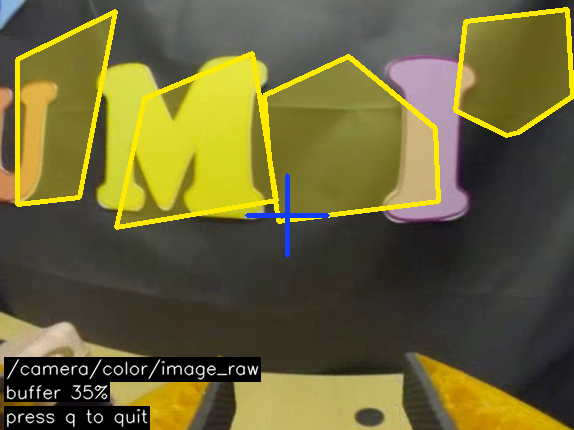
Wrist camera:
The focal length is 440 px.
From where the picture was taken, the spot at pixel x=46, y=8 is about 33.2 inches away.
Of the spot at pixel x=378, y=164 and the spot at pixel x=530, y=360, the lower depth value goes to the spot at pixel x=378, y=164.
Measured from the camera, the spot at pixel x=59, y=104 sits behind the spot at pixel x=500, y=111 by 5.2 inches.
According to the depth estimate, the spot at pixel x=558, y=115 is 30.0 inches from the camera.
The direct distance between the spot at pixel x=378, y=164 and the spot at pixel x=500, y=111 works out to 10.4 inches.
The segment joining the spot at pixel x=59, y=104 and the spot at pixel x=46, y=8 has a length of 11.7 inches.
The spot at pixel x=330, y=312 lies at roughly 32.9 inches from the camera.
